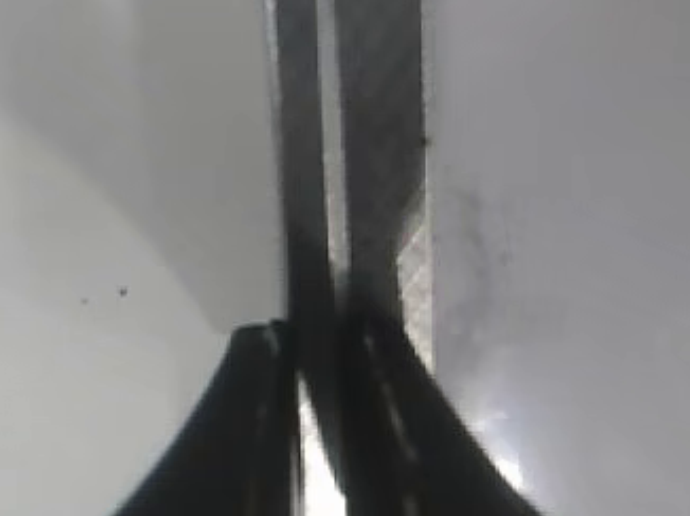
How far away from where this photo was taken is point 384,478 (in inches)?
3.61

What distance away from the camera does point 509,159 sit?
161 mm

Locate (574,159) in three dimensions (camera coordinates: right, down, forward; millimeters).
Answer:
(36, -15, 163)

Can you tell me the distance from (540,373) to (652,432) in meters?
0.024

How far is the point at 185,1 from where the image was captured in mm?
146

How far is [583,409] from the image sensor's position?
183mm

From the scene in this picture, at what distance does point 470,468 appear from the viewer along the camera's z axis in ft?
0.297

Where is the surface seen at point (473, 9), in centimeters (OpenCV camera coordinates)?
(1.9, -3.6, 15.1)

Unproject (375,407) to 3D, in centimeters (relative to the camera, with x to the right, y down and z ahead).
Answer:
(0.3, 1.4, 10.0)

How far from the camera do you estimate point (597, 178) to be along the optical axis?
6.47 inches

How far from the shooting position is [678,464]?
0.185 m

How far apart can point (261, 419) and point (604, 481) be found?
0.110 m

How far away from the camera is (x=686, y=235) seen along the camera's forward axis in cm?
17.0

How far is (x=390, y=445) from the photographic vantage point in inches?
3.69
